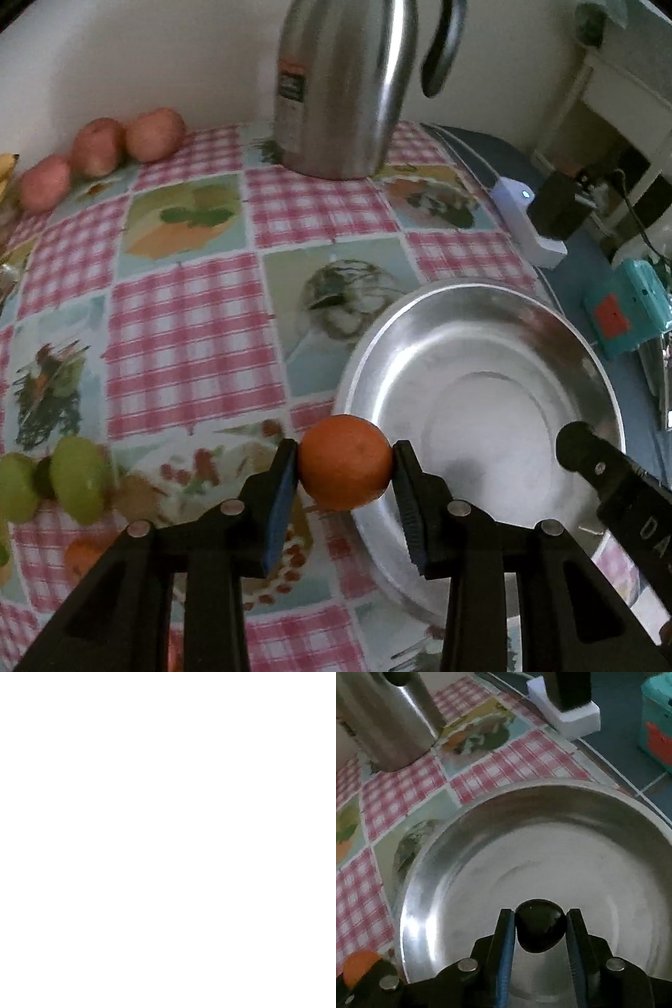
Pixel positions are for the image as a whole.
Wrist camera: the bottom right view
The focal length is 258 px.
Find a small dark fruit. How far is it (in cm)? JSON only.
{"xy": [540, 931], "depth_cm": 11.4}
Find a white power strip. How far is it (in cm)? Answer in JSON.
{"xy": [580, 721], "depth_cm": 25.2}
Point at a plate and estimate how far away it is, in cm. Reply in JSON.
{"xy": [472, 831], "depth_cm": 22.2}
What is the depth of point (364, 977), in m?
0.110
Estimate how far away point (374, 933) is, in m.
0.220
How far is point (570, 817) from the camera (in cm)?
21.9
